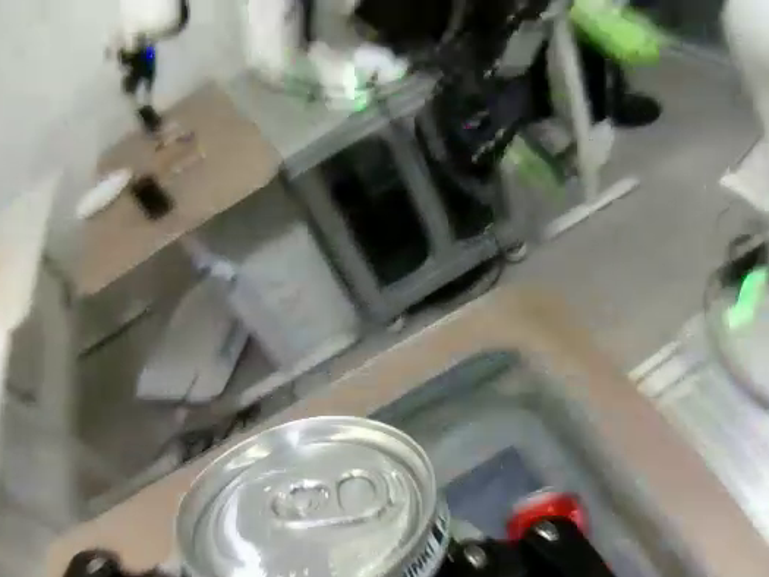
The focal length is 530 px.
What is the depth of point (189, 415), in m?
1.767
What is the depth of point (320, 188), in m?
1.310
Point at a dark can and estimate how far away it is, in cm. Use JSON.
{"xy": [312, 533], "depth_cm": 10.7}
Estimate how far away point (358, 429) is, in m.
0.130
